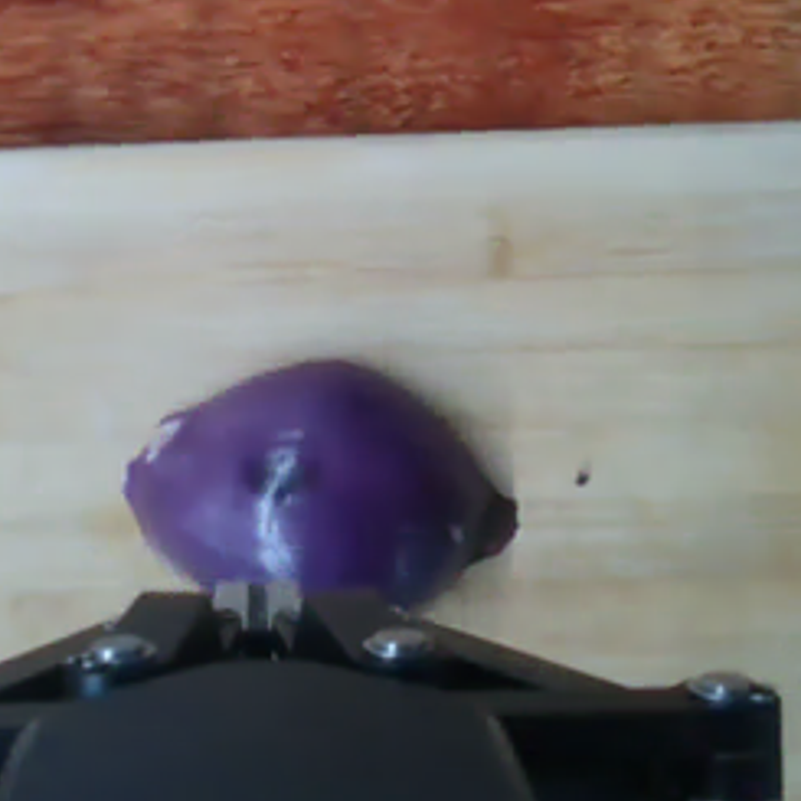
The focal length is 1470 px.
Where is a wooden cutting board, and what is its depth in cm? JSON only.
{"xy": [688, 305], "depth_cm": 38.9}
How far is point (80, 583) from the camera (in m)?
0.39
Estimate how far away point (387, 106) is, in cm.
40.5
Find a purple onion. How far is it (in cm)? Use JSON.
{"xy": [302, 482], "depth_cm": 36.2}
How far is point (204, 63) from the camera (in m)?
0.41
